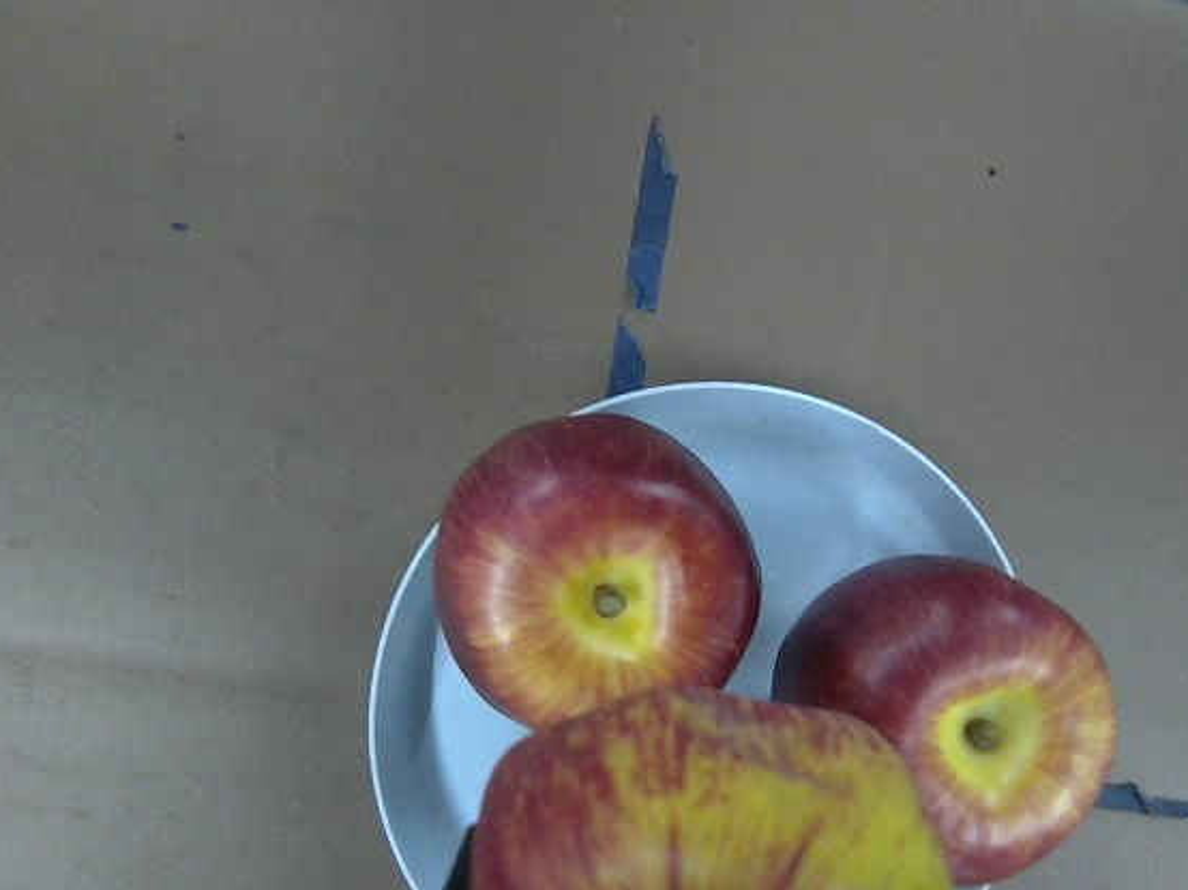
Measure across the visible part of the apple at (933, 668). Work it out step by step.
True span ≈ 7.4 cm
Edges: (843, 578), (1082, 817)
Span in the image = √((1082 − 843)² + (817 − 578)²) = 338 px
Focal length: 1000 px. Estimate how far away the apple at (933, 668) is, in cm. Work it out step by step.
Depth = focal length × true span / span in the image = 1000 × 7.4 / 338 = 21.9 cm
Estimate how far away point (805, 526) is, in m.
0.281
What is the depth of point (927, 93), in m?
0.278
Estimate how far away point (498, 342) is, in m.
0.276
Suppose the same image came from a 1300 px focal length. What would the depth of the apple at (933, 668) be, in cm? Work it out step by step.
Depth = focal length × true span / span in the image = 1300 × 7.4 / 338 = 28.5 cm
